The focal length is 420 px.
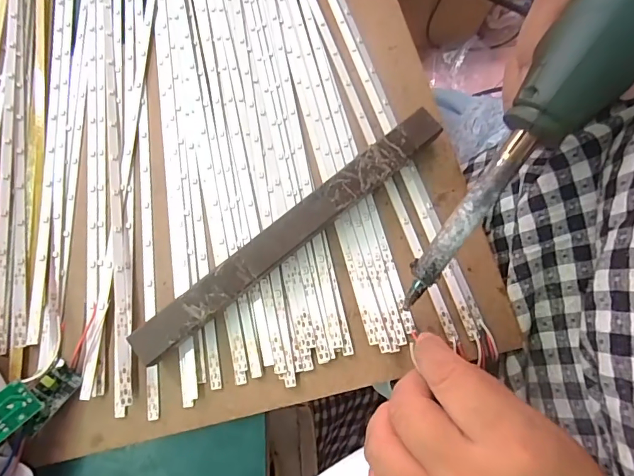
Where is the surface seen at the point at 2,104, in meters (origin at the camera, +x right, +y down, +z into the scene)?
(-0.215, -0.091, 0.268)

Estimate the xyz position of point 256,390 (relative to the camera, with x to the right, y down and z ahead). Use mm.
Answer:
(-35, 86, 233)

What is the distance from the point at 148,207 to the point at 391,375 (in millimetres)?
180

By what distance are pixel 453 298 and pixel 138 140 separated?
0.736 feet

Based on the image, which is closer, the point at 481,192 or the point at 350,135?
the point at 481,192

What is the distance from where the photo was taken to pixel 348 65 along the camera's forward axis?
29.0 centimetres

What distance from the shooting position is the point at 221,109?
0.277m

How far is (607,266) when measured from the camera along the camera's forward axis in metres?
0.195

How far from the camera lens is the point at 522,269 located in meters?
0.255

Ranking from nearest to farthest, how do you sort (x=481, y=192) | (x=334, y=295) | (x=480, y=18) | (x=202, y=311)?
(x=481, y=192), (x=202, y=311), (x=334, y=295), (x=480, y=18)

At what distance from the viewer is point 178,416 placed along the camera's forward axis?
0.747 ft

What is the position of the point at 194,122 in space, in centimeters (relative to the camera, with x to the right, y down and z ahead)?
(-8.2, -7.7, 27.4)

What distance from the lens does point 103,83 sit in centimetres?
28.2

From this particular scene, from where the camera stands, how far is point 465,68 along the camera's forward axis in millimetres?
1093

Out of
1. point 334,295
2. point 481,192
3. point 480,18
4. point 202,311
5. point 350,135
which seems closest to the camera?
point 481,192

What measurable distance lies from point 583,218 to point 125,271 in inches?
10.57

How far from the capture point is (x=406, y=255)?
0.257 meters

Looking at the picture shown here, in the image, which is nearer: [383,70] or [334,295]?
[334,295]

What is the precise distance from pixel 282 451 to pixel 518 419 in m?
0.181

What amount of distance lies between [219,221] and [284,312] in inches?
2.73

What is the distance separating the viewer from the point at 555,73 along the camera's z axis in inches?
7.42

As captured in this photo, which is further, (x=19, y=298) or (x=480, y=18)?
(x=480, y=18)

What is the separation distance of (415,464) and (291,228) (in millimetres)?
130
